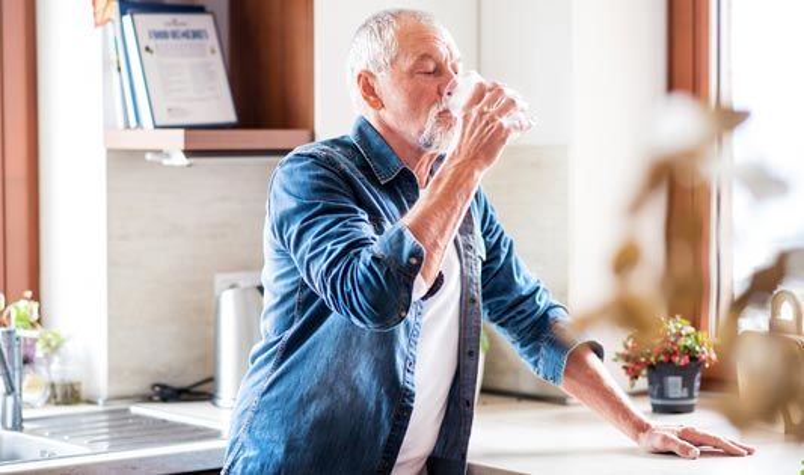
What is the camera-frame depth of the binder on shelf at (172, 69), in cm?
297.9
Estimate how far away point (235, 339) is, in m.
2.893
